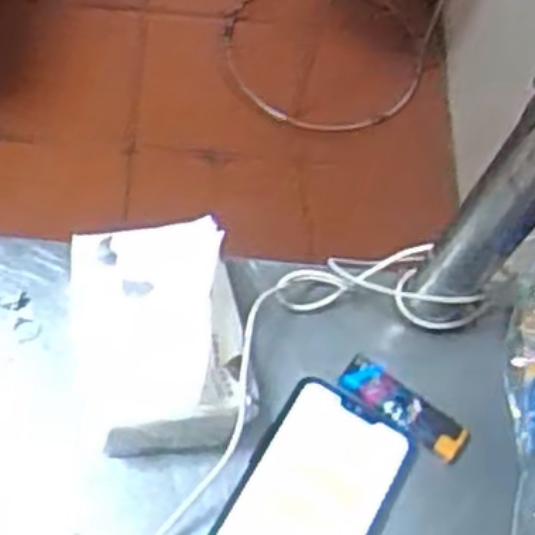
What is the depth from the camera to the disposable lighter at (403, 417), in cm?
59.0
